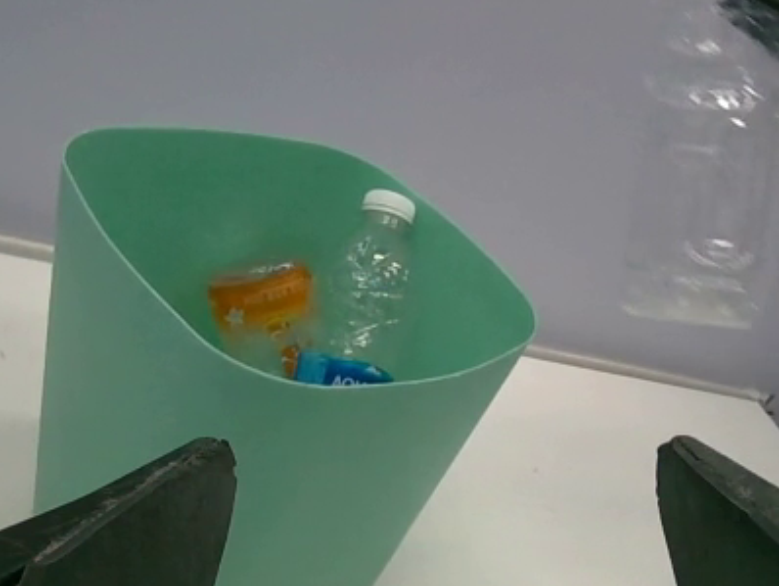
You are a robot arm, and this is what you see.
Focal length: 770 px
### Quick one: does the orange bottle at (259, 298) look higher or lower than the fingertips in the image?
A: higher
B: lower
A: higher

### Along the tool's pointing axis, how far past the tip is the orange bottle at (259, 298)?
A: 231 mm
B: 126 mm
A: 231 mm

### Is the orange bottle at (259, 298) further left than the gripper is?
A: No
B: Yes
B: Yes

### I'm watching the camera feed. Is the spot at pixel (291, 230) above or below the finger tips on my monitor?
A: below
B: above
B: above

